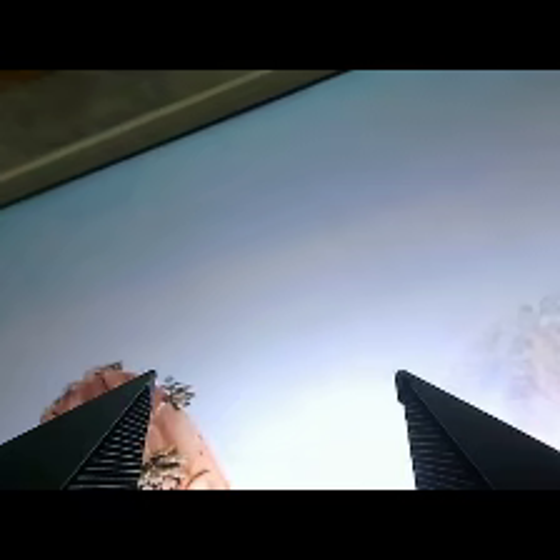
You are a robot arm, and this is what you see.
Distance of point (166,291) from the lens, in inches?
Close to 28.6 in.
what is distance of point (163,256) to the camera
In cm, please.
Maybe 75.9 cm.
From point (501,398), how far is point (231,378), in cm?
Looks like 26.3 cm.
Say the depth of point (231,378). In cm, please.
Close to 63.1 cm.
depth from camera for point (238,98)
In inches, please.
Roughly 33.7 in from the viewpoint.
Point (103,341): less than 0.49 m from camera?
no
